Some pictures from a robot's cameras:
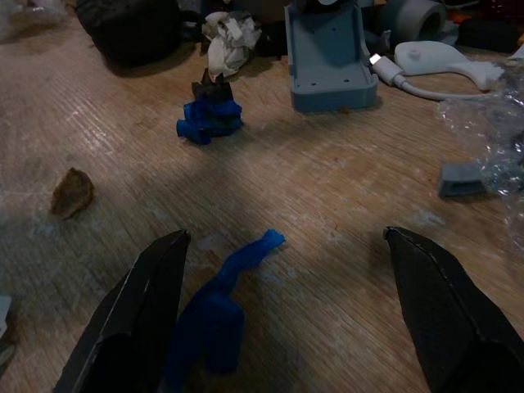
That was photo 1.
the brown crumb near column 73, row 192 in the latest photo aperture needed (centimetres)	1.7
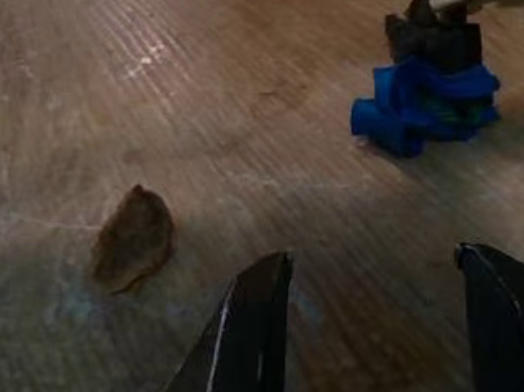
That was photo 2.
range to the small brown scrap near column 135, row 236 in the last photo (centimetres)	16.1
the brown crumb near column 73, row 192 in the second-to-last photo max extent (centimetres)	2.5
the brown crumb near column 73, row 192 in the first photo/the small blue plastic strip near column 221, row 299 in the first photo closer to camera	small blue plastic strip
